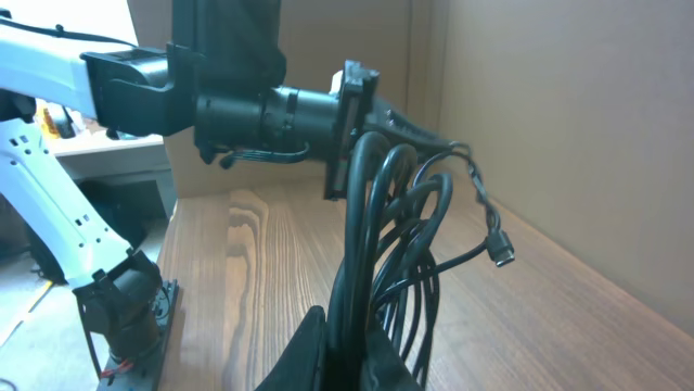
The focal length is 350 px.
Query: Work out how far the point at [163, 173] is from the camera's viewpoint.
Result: roughly 86.0 in
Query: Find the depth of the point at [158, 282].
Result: roughly 18.6 in
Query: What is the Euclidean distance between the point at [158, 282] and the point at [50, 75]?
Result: roughly 11.4 in
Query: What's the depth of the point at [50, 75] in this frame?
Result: roughly 11.0 in
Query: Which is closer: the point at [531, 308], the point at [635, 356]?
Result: the point at [635, 356]
